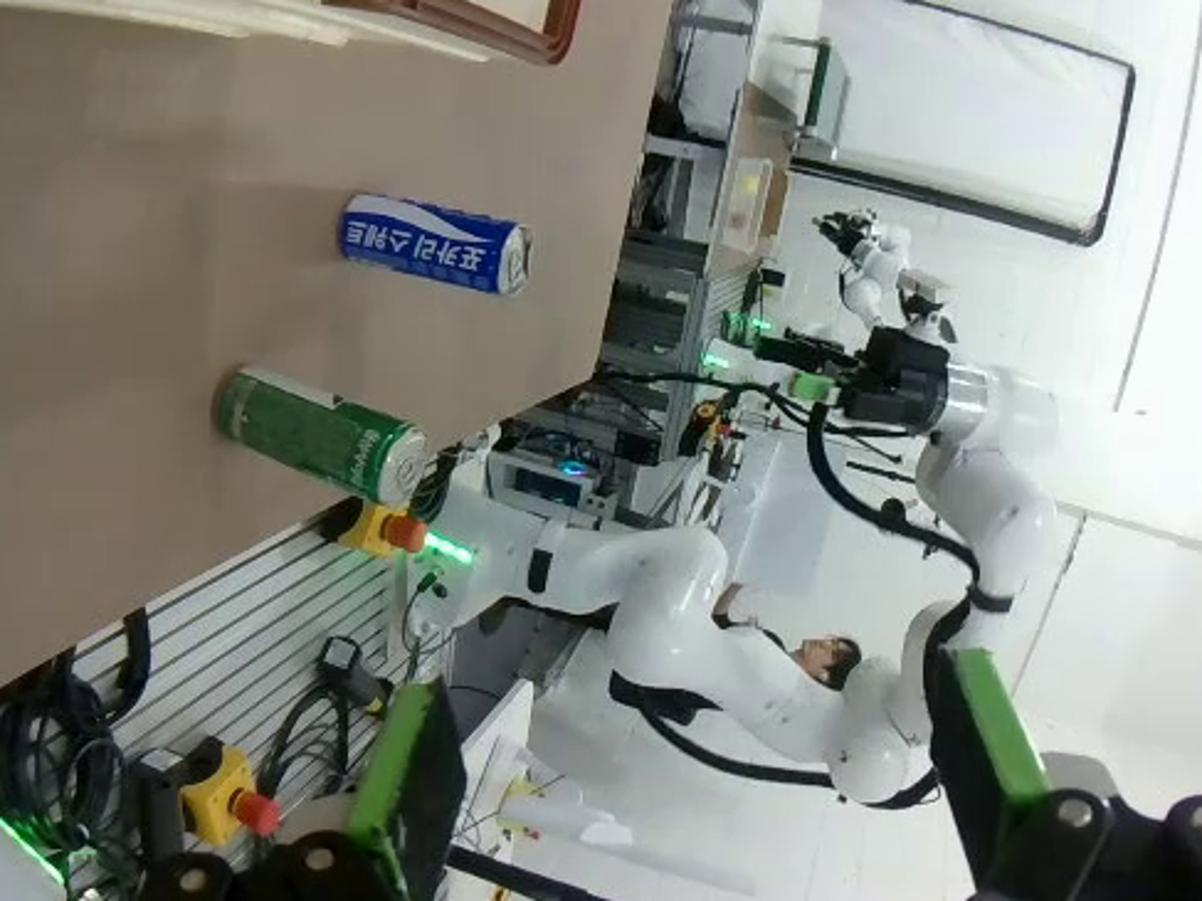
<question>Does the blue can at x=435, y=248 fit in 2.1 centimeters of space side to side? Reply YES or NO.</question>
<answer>NO</answer>
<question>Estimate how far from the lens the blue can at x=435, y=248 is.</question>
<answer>58.1 centimeters</answer>
